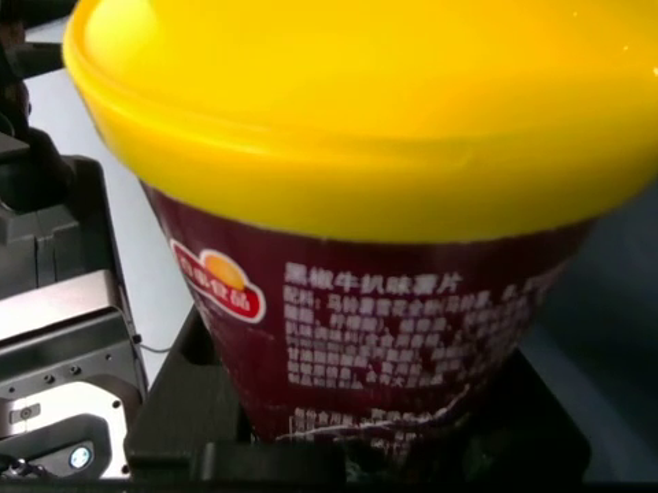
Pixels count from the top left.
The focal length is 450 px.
Checking: how far is the surface at x=96, y=234 from my camera right now?
Answer:
50.0 cm
Which is the far one, the surface at x=639, y=440 or the surface at x=65, y=271?
Answer:
the surface at x=65, y=271
What's the z-distance of the surface at x=30, y=351 from the camera?
Answer:
42.0 cm
Which is closer: the surface at x=553, y=327, the surface at x=39, y=138?
Answer:
the surface at x=553, y=327
